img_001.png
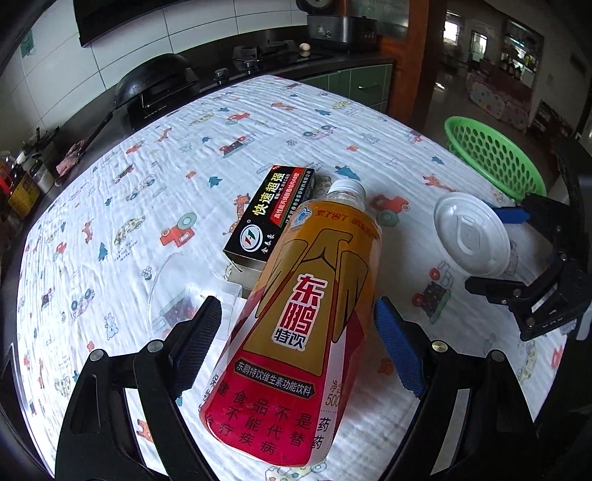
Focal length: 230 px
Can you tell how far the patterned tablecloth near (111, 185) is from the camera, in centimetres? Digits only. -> 27.2
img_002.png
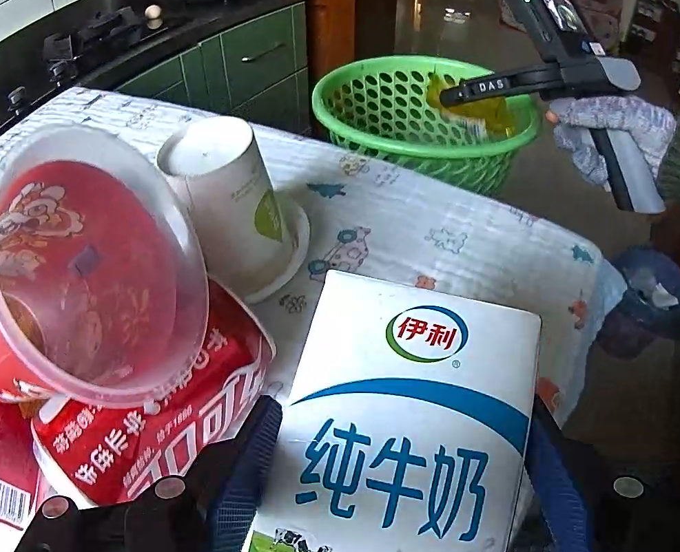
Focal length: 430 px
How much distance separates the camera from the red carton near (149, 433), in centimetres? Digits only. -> 13.9
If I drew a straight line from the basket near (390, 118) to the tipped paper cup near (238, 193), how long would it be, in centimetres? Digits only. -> 46.2
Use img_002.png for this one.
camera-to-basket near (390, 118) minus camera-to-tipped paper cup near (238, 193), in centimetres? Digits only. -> 40.1
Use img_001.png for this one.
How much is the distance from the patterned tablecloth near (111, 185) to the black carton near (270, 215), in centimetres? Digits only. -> 30.4
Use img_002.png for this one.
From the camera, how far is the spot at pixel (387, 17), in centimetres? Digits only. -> 118.3
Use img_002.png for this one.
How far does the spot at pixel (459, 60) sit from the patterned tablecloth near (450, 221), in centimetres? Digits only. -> 275.9
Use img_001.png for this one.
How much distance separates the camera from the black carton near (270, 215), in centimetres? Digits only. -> 18.3
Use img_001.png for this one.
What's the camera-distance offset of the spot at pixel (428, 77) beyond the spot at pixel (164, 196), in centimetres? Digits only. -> 57.5
